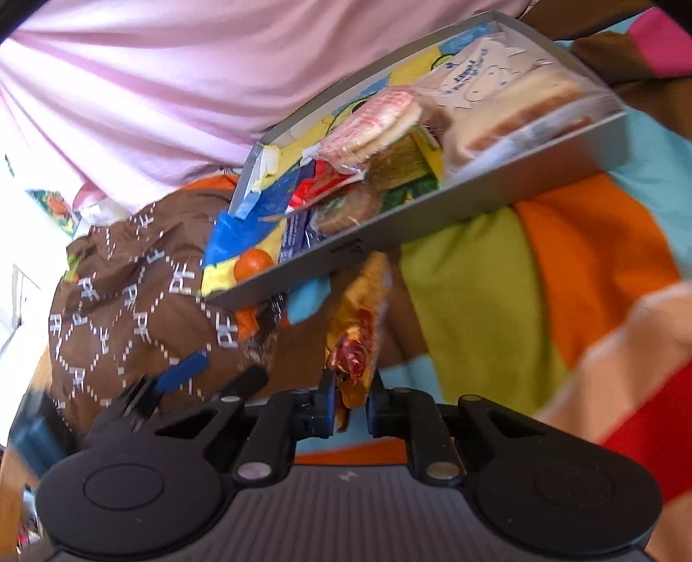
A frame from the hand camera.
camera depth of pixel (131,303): 326 millimetres
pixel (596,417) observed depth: 108 millimetres
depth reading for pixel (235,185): 381 millimetres
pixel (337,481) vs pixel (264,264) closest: pixel (337,481)
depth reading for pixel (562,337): 130 millimetres
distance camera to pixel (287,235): 270 millimetres
